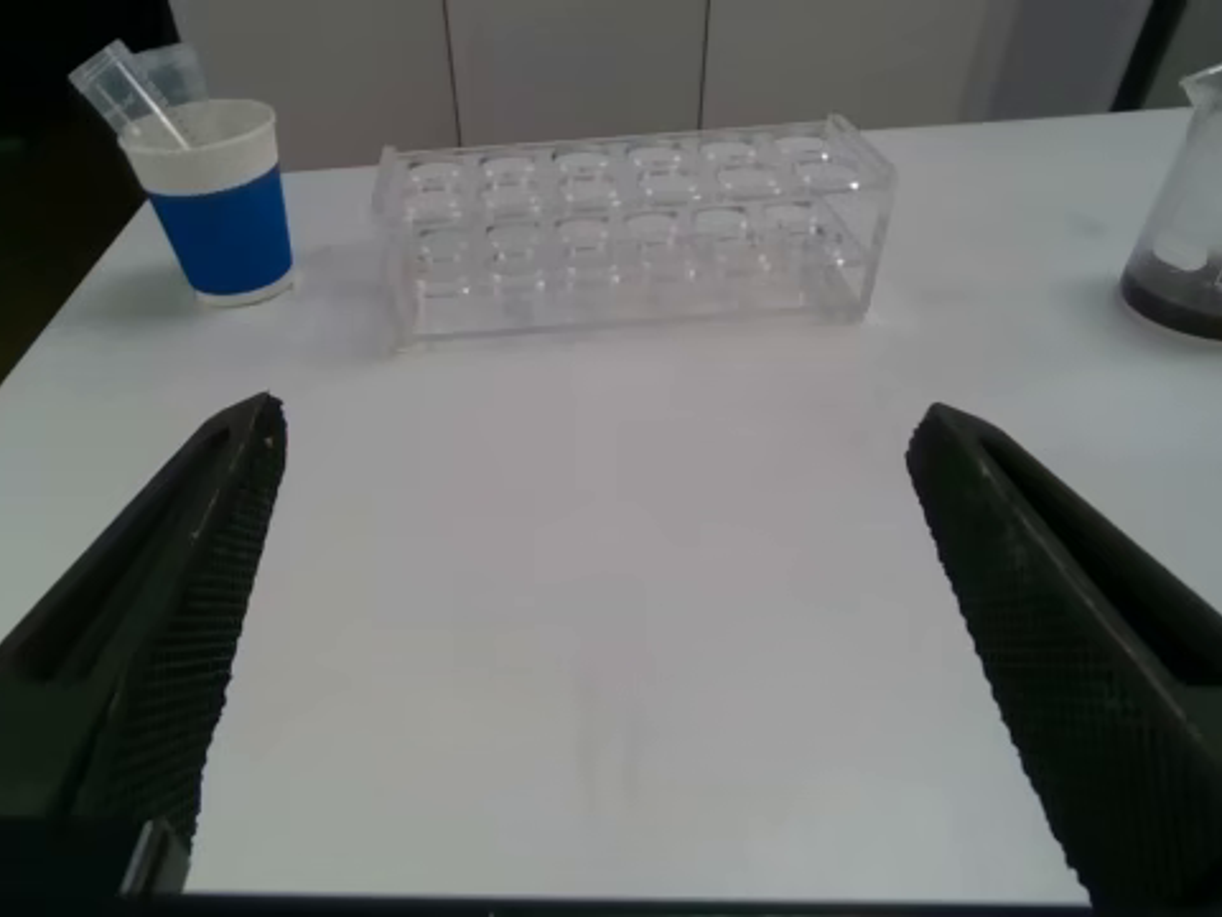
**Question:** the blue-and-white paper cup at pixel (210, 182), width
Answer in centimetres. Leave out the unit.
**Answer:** 6.4

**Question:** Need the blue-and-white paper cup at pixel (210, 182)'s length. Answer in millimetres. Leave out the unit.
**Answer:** 107

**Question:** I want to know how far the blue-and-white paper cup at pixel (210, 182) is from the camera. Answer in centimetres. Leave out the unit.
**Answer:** 40.5

